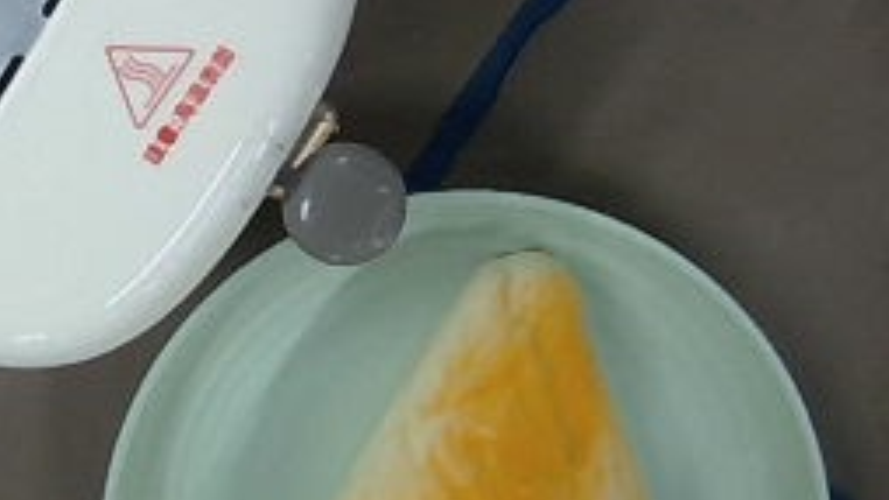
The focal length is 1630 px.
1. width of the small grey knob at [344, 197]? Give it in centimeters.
The small grey knob at [344, 197] is roughly 2.3 centimeters across.
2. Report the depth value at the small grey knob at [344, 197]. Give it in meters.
The small grey knob at [344, 197] lies at roughly 0.309 meters from the camera.
